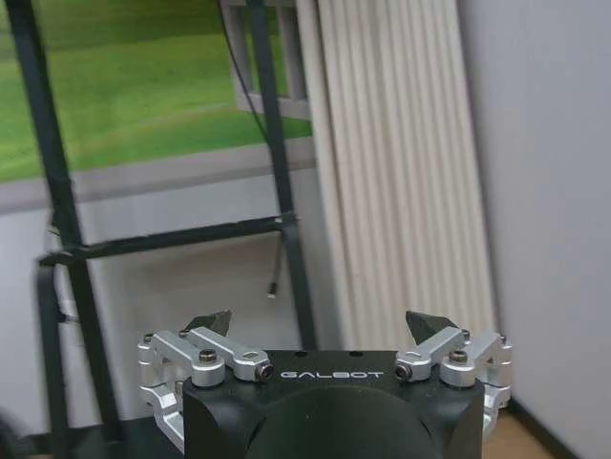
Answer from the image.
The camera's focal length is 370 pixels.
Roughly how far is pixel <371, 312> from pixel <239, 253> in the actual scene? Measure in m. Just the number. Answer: 0.39
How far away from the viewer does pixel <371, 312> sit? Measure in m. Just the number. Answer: 0.91
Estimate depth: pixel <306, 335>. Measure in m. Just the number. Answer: 0.78
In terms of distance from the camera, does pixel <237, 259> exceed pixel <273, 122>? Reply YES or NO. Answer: YES
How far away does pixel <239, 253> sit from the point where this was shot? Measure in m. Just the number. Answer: 1.04
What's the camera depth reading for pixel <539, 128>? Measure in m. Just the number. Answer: 0.70
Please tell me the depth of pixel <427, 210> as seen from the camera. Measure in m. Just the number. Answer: 0.89
